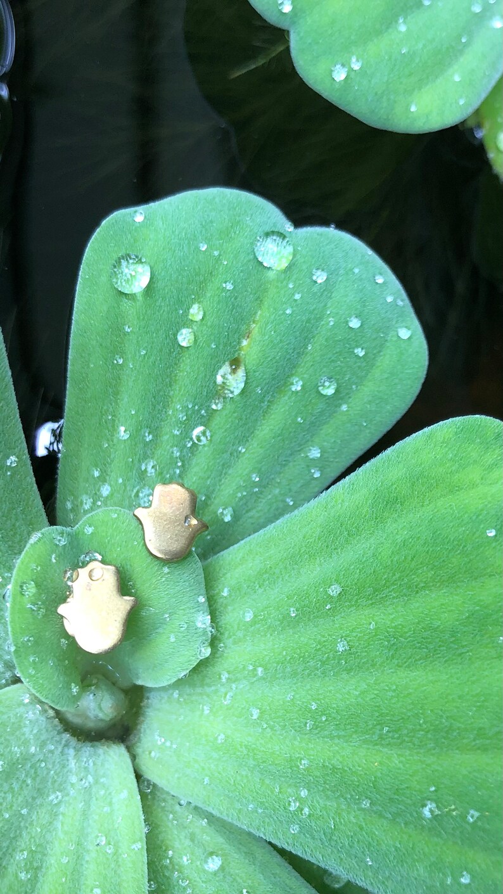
Roughly how far is the gold stud earring at x=97, y=608 from the spot at x=400, y=696 in the actual scene (cm)? Tell me briefly.
Around 3.2 cm, point to point.

What's the distance to the small green leaf at x=230, y=361 from the camera position (cm)? Tell me briefly.
Approximately 9.4 cm.

I want to know how far the gold stud earring at x=97, y=608 is from the camera. In cm, please. Tell me briefly.
About 8.3 cm from the camera.

Can you measure the spot at x=76, y=62 to the small green leaf at x=230, y=361 (cm)? Tell me briefly.
Just about 6.5 cm.

